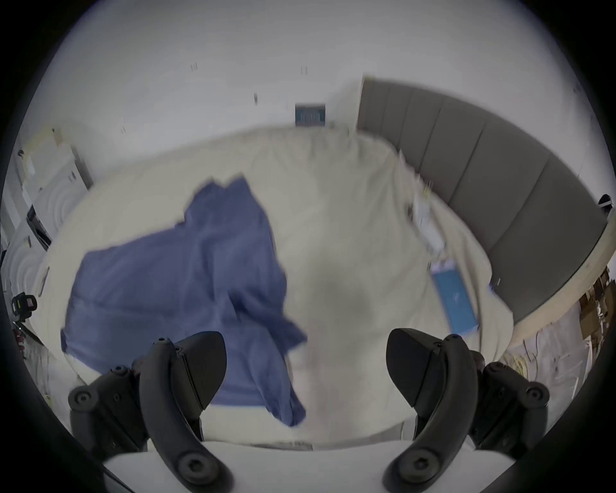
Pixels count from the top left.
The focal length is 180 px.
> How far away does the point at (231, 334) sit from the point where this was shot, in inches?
The depth is 9.0 in.
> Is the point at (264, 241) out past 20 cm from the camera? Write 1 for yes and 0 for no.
1
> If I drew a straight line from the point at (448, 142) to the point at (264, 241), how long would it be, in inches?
Estimated: 19.6 in.
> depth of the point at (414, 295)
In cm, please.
Estimated at 27.3 cm.
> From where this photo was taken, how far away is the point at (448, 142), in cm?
I'd say 31.7 cm.
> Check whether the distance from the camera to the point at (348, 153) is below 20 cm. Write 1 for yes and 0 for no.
0
